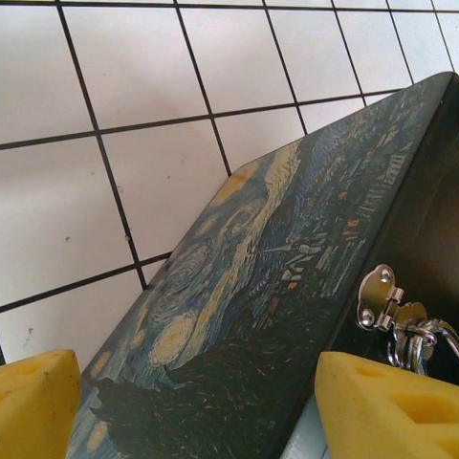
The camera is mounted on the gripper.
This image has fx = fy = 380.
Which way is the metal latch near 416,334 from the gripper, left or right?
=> Right.
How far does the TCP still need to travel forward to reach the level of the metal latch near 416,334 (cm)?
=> Around 2 centimeters.
